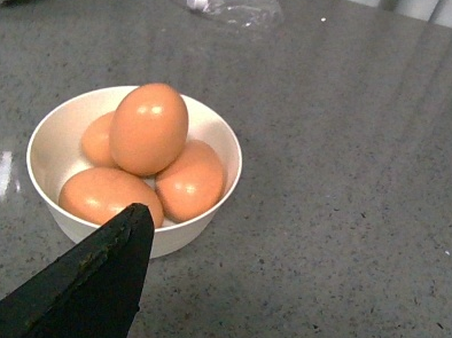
The horizontal offset in the image from the tool tip to the white bowl @ (56,159) is 15.0 cm to the left.
Depth-wise, along the approach, the white bowl @ (56,159) lies in front of the fingers by 14.7 cm.
